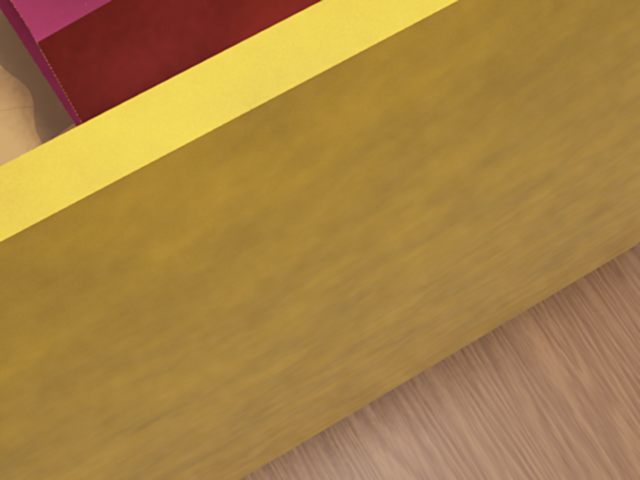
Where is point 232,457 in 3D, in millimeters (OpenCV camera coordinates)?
(-94, 235, 1054)

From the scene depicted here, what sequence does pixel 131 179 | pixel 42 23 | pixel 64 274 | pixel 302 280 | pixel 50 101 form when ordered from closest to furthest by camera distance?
pixel 131 179 → pixel 64 274 → pixel 42 23 → pixel 302 280 → pixel 50 101

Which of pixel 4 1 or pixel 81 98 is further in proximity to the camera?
pixel 4 1

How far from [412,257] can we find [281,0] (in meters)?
0.174

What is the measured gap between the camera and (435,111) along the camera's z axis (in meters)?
0.373

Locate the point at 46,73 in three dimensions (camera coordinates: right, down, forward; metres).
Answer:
(-0.213, -0.130, 0.762)

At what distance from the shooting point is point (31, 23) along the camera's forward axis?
467 mm

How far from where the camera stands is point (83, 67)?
506 millimetres

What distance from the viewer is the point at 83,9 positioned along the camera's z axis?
18.45 inches

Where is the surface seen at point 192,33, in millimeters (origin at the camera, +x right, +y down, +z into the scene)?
(-71, -115, 543)

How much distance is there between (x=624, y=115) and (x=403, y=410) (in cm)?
87.0

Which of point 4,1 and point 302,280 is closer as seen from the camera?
point 302,280

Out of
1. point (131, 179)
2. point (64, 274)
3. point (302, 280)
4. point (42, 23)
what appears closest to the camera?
point (131, 179)

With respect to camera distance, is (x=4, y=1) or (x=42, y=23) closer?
(x=42, y=23)

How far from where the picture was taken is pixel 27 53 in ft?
2.537

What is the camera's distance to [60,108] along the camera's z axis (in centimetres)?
76.0

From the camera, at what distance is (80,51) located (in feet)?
1.613

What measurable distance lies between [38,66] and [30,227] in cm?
52.9

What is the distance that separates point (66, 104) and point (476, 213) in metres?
0.345

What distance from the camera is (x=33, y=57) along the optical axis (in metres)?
0.765

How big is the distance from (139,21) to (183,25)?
0.114 ft

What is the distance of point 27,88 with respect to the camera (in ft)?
2.509

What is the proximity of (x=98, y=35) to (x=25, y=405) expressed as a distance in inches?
7.33
